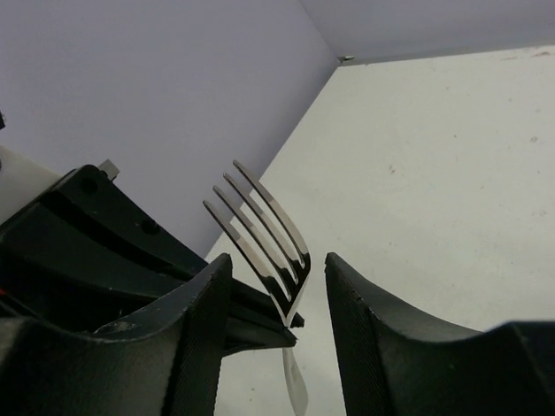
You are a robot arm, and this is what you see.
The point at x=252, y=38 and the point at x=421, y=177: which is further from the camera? point at x=252, y=38
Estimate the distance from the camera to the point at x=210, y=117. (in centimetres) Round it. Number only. 71
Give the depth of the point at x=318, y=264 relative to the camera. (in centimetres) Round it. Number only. 52
